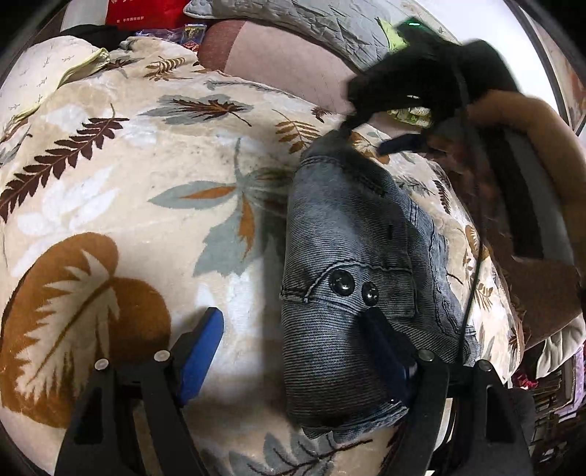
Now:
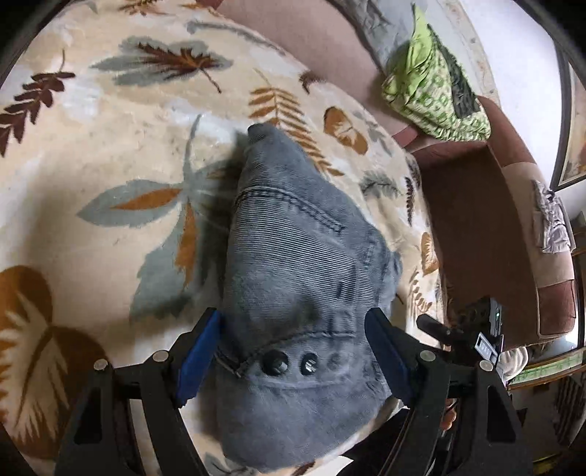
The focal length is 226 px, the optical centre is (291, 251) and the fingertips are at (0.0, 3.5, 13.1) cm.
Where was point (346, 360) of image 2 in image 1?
[408, 293]
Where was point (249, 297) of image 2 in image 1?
[311, 228]
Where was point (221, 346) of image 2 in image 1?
[285, 281]
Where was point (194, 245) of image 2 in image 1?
[253, 223]
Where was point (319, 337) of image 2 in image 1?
[377, 270]
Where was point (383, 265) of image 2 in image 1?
[429, 232]
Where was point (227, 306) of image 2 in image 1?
[291, 241]
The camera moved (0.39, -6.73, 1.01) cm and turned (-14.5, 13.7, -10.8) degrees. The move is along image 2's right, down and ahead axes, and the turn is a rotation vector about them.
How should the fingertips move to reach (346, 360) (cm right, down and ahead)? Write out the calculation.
Match in image 1: (408, 293)
Lens distortion: large, but it mostly cancels out here
Corrected for the turn = (408, 293) rotated by (14.5, -13.7, 10.8) degrees = (341, 248)
Shift in y = 248 - 360 = -112 px
Pixels from centre = 248 - 251 = -3 px
Depth = (focal length * move down - pixels from centre * move ahead) / shift = (226 * (-6.73) - (-3) * 1.01) / (-112) = (-1520.98 - (-3.03)) / (-112) = -1517.95 / (-112) = 13.6 cm
Right of the camera ≈ 3.7 cm
Down from the camera ≈ 7.3 cm
Offset = (right, down, depth) - fingertips = (3.7, 7.3, 13.6) - (0.0, 3.5, 13.1) = (3.7, 3.8, 0.5) cm
Would the fingertips close on that exact spot? no
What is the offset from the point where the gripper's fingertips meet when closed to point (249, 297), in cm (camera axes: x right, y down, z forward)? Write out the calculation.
Match in image 1: (311, 228)
Lens distortion: small
Corrected for the turn = (311, 228) rotated by (14.5, -13.7, 10.8) degrees = (266, 166)
Shift in y = 166 - 297 = -131 px
Pixels from centre = 166 - 251 = -85 px
Depth = (focal length * move down - pixels from centre * move ahead) / shift = (226 * (-6.73) - (-85) * 1.01) / (-131) = (-1520.98 - (-85.85)) / (-131) = -1435.13 / (-131) = 11.0 cm
Right of the camera = (x - centre x) * depth / focal length = (249 - 291) * 11.0 / 226 = -2.0 cm
Down from the camera = (y - centre y) * depth / focal length = (297 - 251) * 11.0 / 226 = 2.2 cm
Offset = (right, down, depth) - fingertips = (-2.0, 2.2, 11.0) - (0.0, 3.5, 13.1) = (-2.0, -1.3, -2.1) cm
Would the fingertips close on that exact spot? maybe
